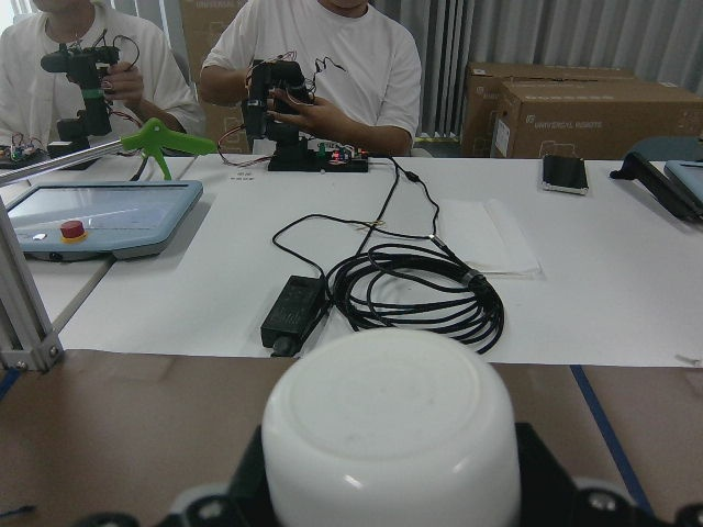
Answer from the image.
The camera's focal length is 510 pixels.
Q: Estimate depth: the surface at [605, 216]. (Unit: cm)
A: 84.2 cm
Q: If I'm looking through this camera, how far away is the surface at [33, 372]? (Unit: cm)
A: 42.7 cm
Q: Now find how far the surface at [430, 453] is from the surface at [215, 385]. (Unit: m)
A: 0.353 m
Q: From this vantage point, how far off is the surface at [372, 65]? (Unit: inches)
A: 52.3 in
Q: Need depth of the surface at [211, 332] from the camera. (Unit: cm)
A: 59.8 cm
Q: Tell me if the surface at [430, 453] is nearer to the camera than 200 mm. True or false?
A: True
